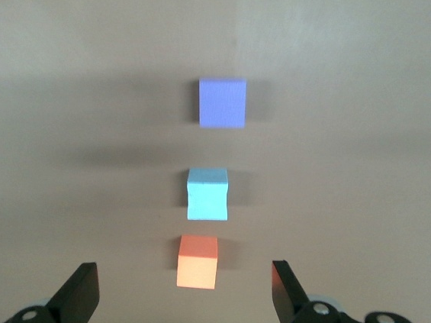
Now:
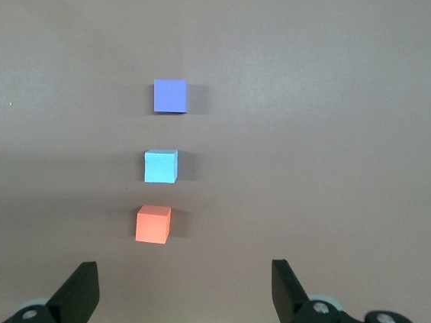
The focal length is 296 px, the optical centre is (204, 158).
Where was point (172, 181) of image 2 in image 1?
[223, 217]
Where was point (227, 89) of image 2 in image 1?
[297, 85]
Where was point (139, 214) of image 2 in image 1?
[180, 255]
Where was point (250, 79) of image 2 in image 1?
[331, 70]
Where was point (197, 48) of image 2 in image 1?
[256, 25]
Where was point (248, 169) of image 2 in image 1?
[318, 189]
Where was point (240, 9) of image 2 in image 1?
out of view
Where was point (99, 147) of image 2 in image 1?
[120, 168]
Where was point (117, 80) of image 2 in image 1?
[138, 77]
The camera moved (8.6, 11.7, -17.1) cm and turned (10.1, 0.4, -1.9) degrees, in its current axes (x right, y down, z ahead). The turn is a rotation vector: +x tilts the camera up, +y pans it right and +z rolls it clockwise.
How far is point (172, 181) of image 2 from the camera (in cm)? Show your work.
Match in image 1: (223, 217)
Lens distortion: small
Without the rotation = (223, 217) rotated by (-10.1, -0.4, 1.9) degrees = (219, 274)
Shift in y = 274 - 181 = 93 px
Pixels from centre = 274 - 158 = 116 px
Depth = (focal length * move down - pixels from centre * move ahead) / shift = (296 * 11.7 - 116 * (-17.1)) / 93 = (3463.2 - (-1983.6)) / 93 = 5446.8 / 93 = 58.6 cm
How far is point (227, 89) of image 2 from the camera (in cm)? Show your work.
Match in image 1: (297, 85)
Lens distortion: small
Without the rotation = (297, 85) rotated by (-10.1, -0.4, 1.9) degrees = (294, 142)
Shift in x = 294 - 227 = 67 px
Pixels from centre = 294 - 204 = 90 px
Depth = (focal length * move right - pixels from centre * move ahead) / shift = (296 * 8.6 - 90 * (-17.1)) / 67 = (2545.6 - (-1539)) / 67 = 4084.6 / 67 = 61.0 cm
